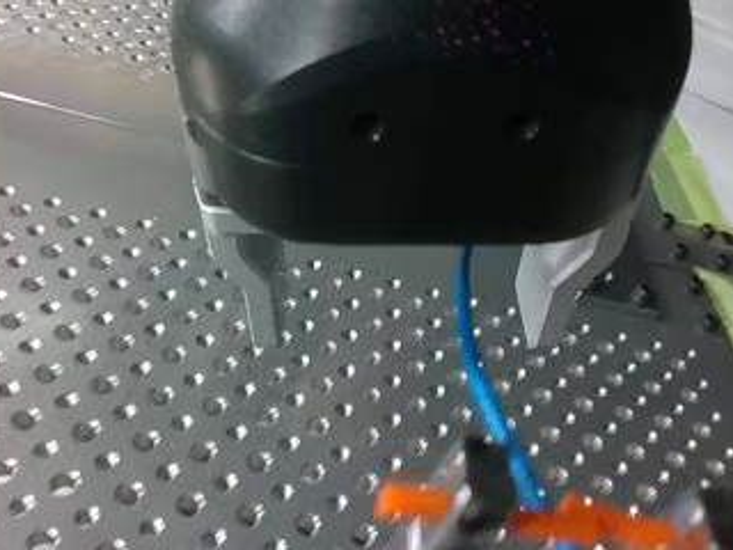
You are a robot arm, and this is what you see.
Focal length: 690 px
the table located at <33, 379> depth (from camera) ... 245 mm.
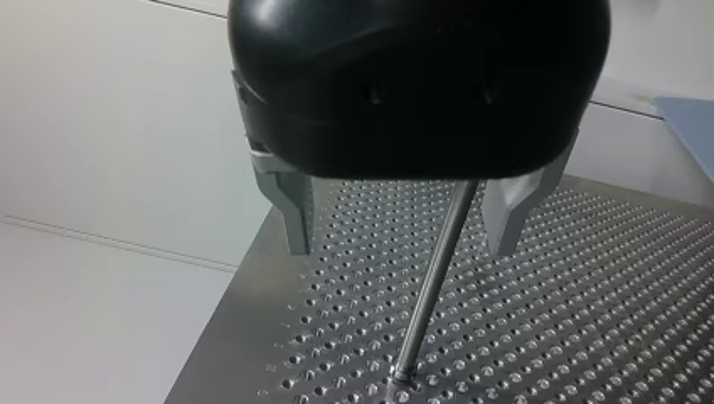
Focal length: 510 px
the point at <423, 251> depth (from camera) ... 482 mm.
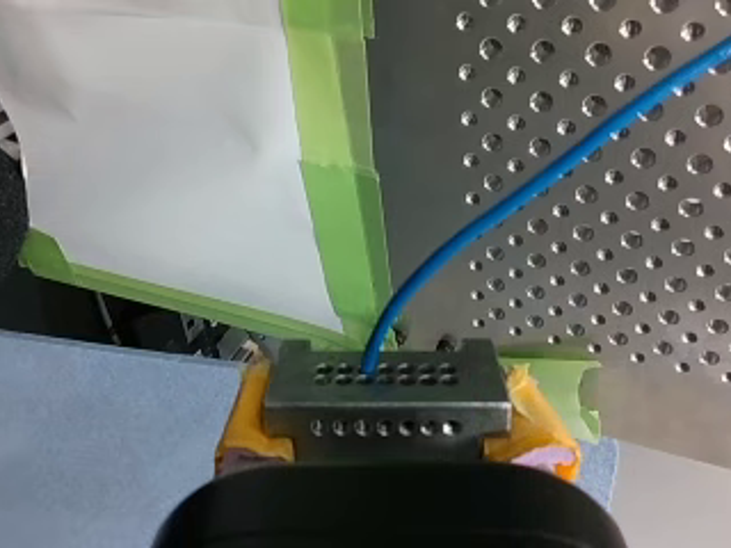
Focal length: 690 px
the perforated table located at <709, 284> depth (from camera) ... 290 mm.
